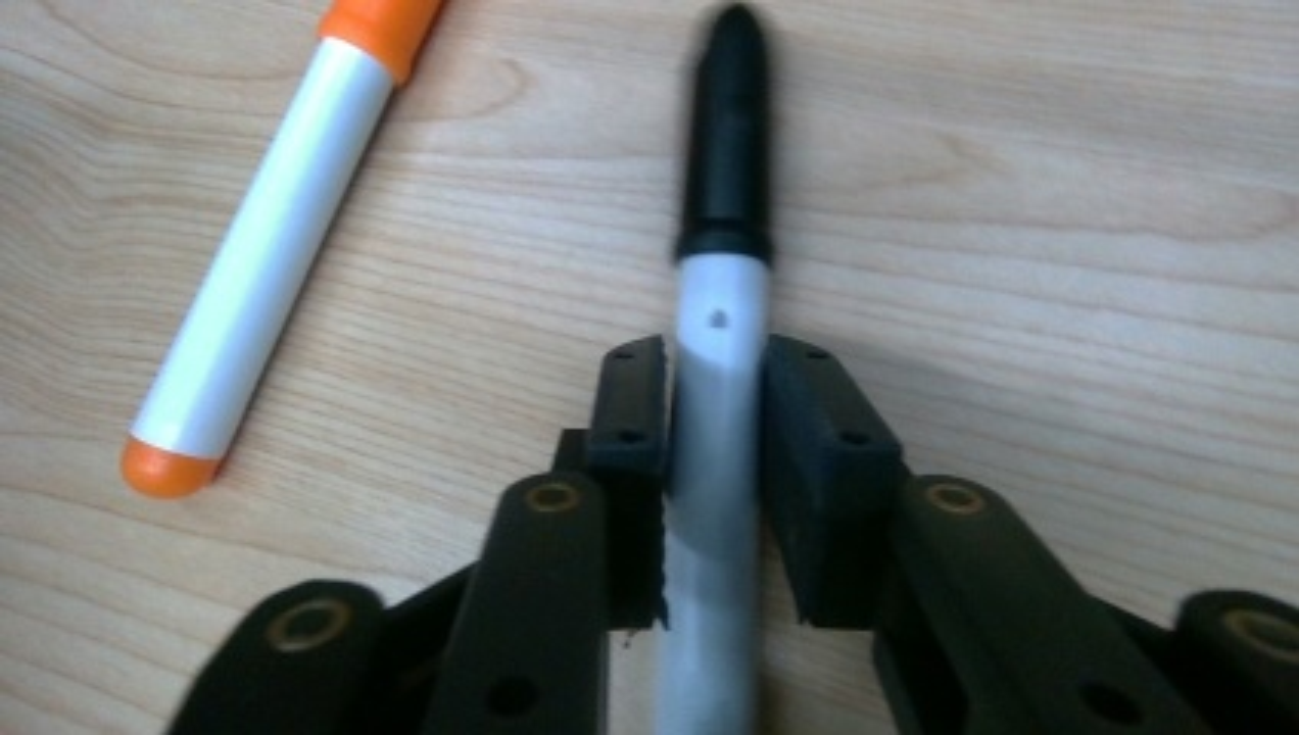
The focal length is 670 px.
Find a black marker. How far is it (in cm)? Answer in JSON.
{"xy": [721, 381], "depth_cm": 9.0}
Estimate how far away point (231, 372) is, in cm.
11.9
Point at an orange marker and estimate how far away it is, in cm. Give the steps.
Location: (277, 261)
Edges: (234, 219), (314, 257)
Size in pixels = √((314 − 234)² + (257 − 219)²) = 89 px
Real size ≈ 1.6 cm
Distance from the camera = focal length × real size / size in pixels = 670 × 1.6 / 89 = 12.0 cm
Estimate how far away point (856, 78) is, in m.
0.121
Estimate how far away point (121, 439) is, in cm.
13.4
